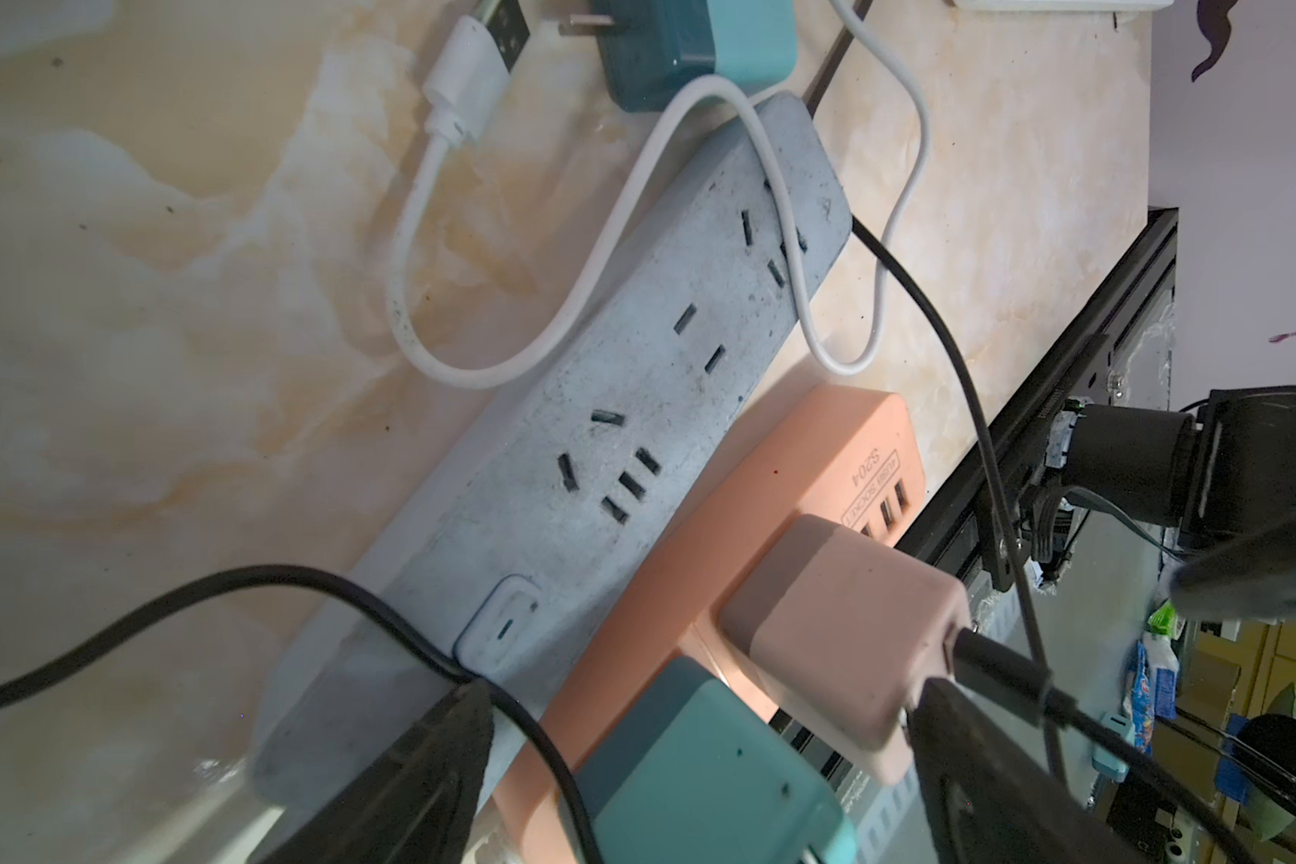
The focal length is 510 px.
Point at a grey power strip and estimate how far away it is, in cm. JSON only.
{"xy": [520, 540], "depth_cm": 9.6}
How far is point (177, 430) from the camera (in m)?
0.085
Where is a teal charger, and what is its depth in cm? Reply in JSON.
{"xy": [676, 38], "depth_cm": 10.8}
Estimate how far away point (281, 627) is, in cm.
9.7
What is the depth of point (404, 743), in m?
0.077
